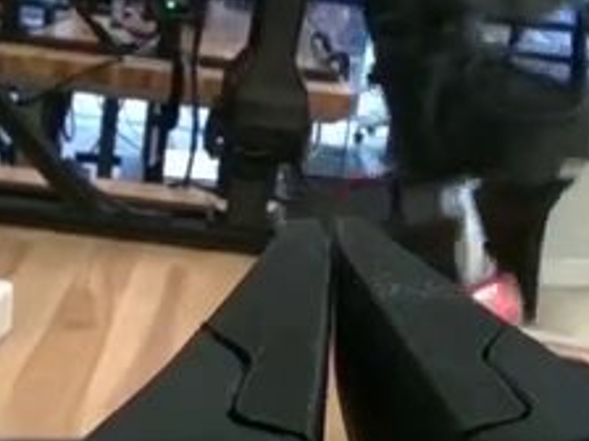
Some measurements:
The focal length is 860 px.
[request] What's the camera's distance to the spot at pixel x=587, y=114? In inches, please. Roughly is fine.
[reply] About 17 inches from the camera.
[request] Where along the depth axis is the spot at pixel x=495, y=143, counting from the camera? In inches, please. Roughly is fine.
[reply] Roughly 17 inches.
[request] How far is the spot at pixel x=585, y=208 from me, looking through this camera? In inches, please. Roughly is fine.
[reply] Its depth is about 25 inches.
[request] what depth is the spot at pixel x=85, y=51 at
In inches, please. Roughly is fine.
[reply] Somewhere near 70 inches.
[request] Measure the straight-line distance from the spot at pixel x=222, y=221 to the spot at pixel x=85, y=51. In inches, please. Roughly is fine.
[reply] 44 inches
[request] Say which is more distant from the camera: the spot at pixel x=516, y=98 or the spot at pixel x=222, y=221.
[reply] The spot at pixel x=222, y=221.
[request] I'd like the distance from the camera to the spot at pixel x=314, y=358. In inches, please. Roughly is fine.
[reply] It's roughly 3 inches from the lens.
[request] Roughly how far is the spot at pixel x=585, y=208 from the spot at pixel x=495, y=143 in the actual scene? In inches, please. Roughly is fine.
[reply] Estimated: 10 inches.
